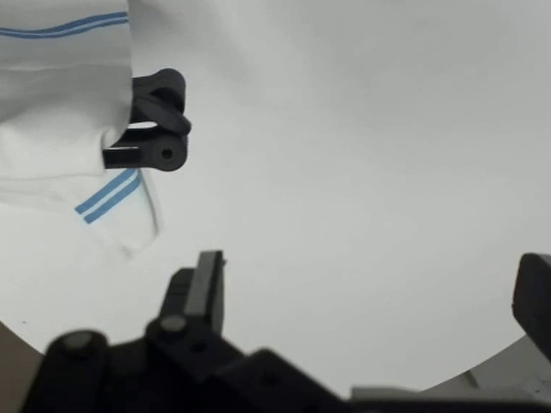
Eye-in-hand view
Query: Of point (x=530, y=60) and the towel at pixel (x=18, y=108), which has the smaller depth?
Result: The towel at pixel (x=18, y=108).
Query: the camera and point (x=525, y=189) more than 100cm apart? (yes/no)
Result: No.
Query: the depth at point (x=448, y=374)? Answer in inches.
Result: Approx. 32in.
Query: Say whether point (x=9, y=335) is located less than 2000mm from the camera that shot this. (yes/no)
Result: Yes.
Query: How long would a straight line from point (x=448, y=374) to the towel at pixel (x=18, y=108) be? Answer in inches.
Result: Approx. 29in.
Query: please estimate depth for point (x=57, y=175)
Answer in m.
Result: Approx. 0.33m.
